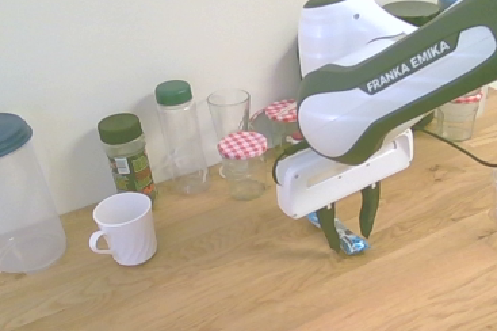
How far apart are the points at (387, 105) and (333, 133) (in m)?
0.061
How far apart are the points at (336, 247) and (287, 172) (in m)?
0.163
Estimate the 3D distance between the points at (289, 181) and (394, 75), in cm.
24.3
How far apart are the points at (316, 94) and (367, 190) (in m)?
0.274
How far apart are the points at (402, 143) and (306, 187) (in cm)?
14.9
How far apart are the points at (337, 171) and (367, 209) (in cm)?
10.5
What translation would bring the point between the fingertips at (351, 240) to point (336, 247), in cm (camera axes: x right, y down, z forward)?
-2.5, 0.9, -2.6
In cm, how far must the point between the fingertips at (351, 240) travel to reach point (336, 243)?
3.9
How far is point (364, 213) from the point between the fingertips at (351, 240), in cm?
4.5
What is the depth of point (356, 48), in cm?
55.8
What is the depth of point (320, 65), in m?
0.576
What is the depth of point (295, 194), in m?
0.657
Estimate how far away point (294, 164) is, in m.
0.643
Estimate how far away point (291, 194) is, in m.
0.654
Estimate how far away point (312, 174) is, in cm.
65.4
